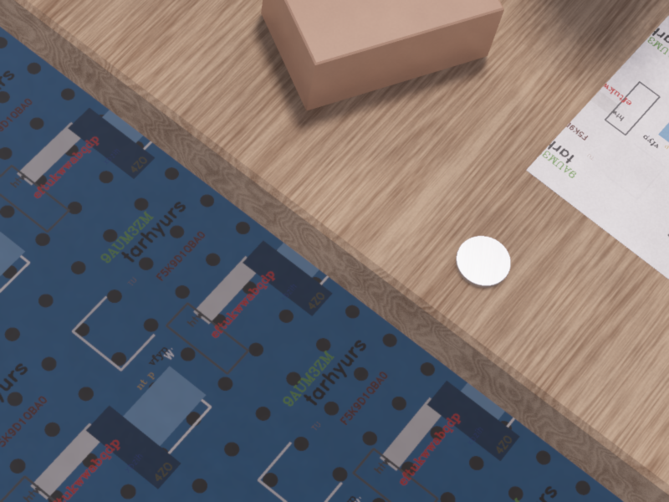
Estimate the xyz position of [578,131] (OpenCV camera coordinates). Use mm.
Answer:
(87, -42, 583)

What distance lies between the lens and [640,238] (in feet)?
1.86

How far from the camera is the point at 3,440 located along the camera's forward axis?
1325mm

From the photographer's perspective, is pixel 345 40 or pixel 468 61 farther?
pixel 468 61

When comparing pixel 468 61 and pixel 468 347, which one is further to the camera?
pixel 468 61

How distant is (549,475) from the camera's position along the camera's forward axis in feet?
4.48

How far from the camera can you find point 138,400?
4.441 ft

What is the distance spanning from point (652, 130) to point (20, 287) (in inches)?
34.94

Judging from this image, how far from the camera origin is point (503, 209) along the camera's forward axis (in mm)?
566

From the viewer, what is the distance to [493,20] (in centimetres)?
57.0

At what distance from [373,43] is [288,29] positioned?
3.1 centimetres

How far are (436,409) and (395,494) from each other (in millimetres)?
84

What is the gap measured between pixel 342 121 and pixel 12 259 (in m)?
0.87

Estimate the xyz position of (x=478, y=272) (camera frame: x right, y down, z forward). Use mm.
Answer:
(49, 7, 552)

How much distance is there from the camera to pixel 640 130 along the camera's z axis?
587 mm

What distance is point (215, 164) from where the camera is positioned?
572 mm

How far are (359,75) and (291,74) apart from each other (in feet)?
0.09

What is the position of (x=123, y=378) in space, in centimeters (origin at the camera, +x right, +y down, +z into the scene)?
(-17.6, 10.6, 136.0)

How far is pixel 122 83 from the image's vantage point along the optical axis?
1.884 feet

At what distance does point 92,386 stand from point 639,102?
0.84 meters
